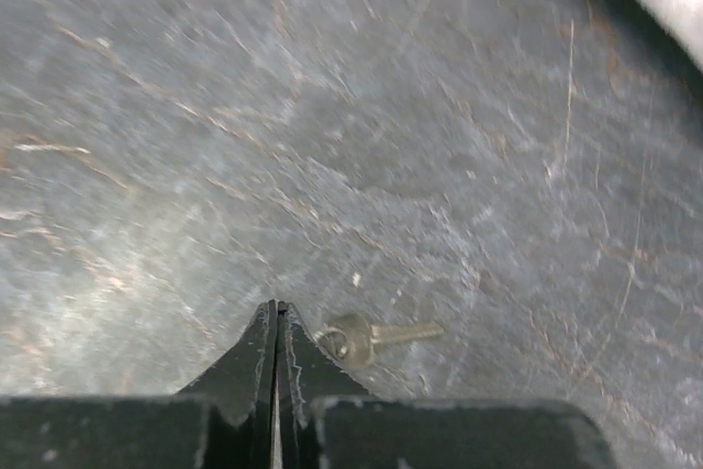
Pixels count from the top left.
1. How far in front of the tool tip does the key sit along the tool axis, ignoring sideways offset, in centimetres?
2.5
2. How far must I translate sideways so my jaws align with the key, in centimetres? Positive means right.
+3.2
